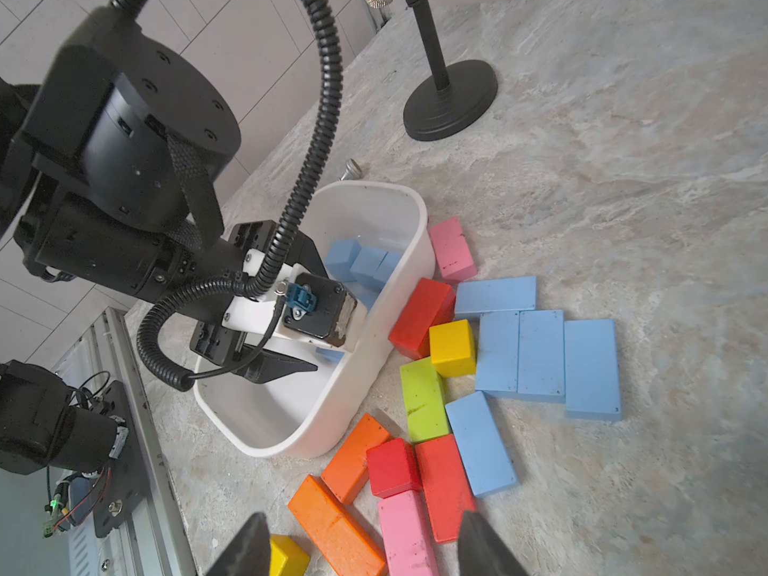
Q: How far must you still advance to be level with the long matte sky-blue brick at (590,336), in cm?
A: I'd say 15.2 centimetres.
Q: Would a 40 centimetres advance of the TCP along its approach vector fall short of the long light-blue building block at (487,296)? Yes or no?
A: no
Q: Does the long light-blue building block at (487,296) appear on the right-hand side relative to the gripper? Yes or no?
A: yes
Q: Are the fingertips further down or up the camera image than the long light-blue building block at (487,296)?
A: In the camera image, the fingertips appear further down.
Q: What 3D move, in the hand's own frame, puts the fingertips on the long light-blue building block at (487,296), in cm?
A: It's 9.9 centimetres right, 2.4 centimetres down and 20.9 centimetres forward in the gripper's frame.
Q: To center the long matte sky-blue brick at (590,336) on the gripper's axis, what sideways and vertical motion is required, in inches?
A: In the gripper's frame, pointing the fingers straight at the long matte sky-blue brick at (590,336) calls for a shift of 6.0 inches right and 1.1 inches down.
